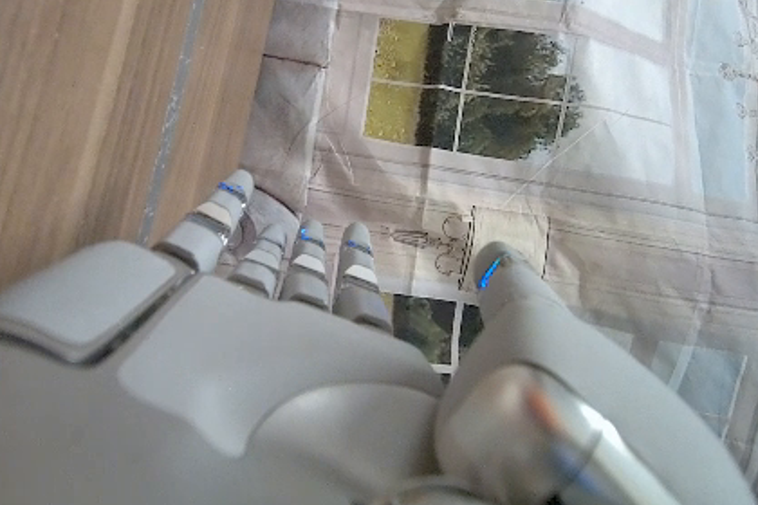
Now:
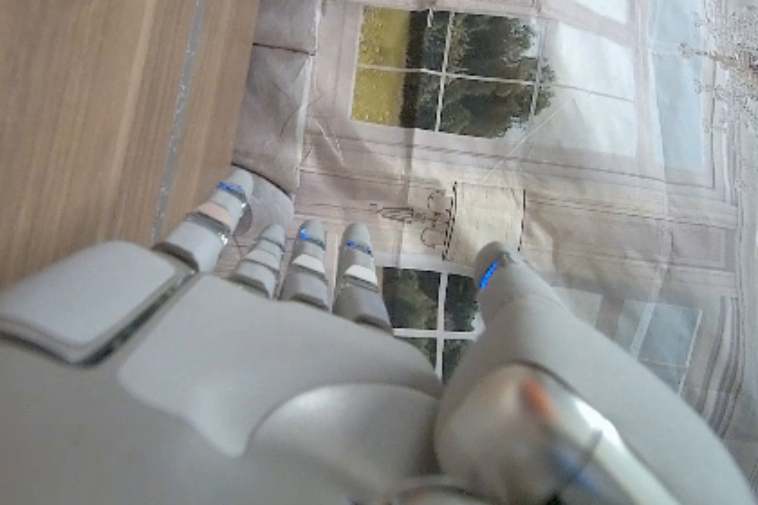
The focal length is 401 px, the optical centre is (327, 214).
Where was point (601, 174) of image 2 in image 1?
[634, 202]
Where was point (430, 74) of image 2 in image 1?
[449, 91]
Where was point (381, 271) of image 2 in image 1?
[391, 296]
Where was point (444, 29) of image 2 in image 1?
[465, 44]
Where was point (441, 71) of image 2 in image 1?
[460, 87]
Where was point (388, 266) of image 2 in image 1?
[399, 293]
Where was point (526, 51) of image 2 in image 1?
[553, 68]
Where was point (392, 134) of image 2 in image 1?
[407, 153]
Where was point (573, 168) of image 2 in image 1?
[602, 195]
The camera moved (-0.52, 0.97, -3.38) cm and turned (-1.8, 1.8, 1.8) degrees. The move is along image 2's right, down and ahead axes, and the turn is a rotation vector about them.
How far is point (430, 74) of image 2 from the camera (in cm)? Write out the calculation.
In image 1: (449, 91)
Lens distortion: small, but non-square pixels can throw off triangulation
Depth ≈ 56.6 cm
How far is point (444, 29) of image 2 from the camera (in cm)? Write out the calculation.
In image 1: (465, 44)
Lens distortion: small, but non-square pixels can throw off triangulation
Depth ≈ 56.0 cm
